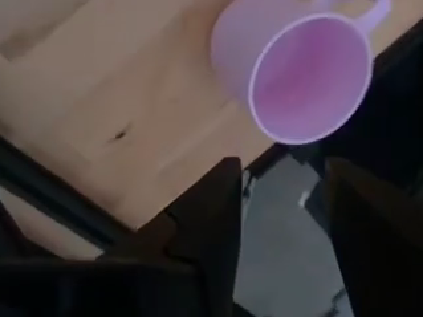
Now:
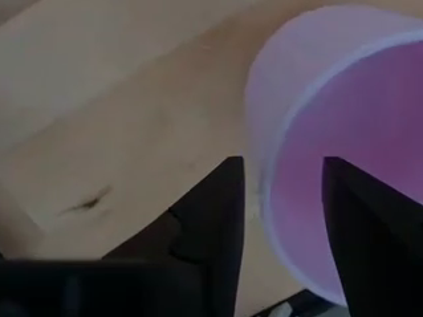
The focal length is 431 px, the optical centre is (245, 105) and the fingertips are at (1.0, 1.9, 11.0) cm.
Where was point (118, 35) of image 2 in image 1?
[126, 26]
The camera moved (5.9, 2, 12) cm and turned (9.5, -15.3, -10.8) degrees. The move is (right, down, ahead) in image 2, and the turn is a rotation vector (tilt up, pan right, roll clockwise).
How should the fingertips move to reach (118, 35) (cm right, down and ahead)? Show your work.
Match in image 1: (126, 26)
Lens distortion: small
Without the rotation = (126, 26) rotated by (-9.5, 15.3, 10.8) degrees = (254, 90)
Shift in x = 254 − 118 = 136 px
Pixels from centre = 254 − 245 = 9 px
Depth = (focal length × move right − pixels from centre × move ahead) / shift = (431 × 5.9 − 9 × 12) / 136 = (2542.9 − 108) / 136 = 2434.9 / 136 = 17.9 cm
Right of the camera = (x − centre x) × depth / focal length = (118 − 245) × 17.9 / 431 = -5.3 cm
Down from the camera = (y − centre y) × depth / focal length = (35 − 105) × 17.9 / 431 = -2.9 cm
Offset = (right, down, depth) − fingertips = (-5.3, -2.9, 17.9) − (1.0, 1.9, 11.0) = (-6.3, -4.8, 6.9) cm
Between the fingers? no
